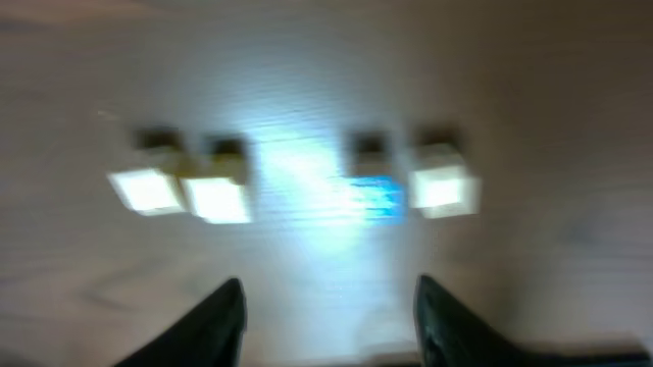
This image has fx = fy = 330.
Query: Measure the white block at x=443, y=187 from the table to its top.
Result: It's 2.8 cm tall.
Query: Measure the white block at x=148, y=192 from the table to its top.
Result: Its top is 2.4 cm up.
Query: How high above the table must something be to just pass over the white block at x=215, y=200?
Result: Its top is 3.1 cm up.
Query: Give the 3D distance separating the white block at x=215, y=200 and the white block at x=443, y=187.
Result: approx 14.0 cm
